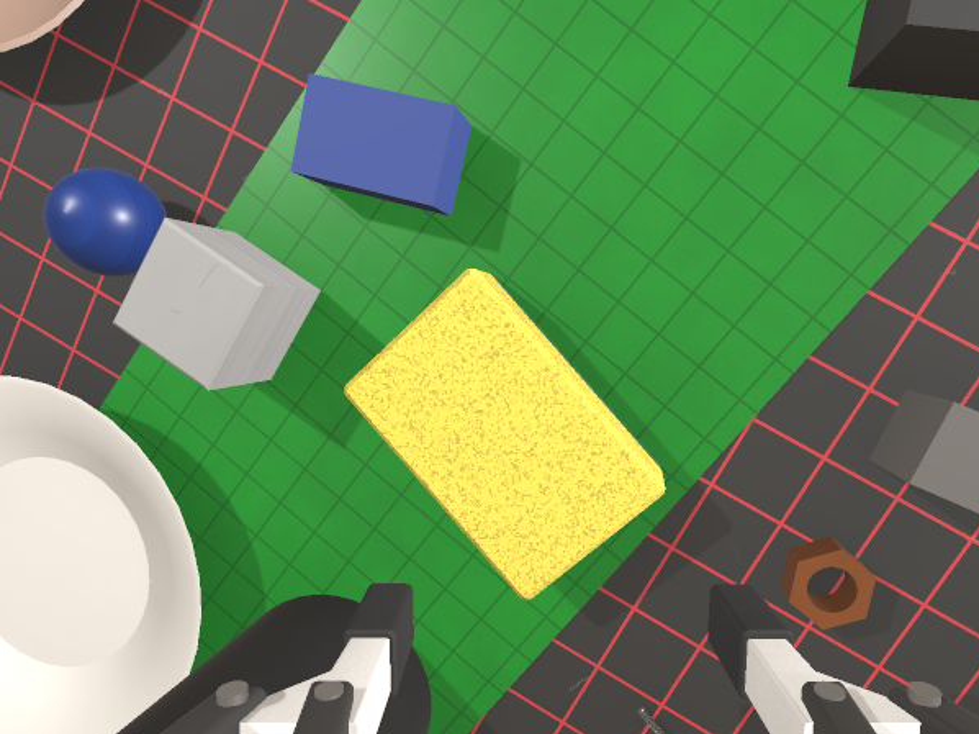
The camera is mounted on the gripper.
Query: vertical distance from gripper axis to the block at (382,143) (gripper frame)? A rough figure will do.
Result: 12 cm up in the wrist view.
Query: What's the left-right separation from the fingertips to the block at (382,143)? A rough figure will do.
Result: My estimate is 6 cm left.
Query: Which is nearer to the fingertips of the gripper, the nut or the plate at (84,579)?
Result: The nut.
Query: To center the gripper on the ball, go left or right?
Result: Should be left.
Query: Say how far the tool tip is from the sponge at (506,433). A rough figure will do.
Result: The fingertips are 8 cm from the sponge at (506,433).
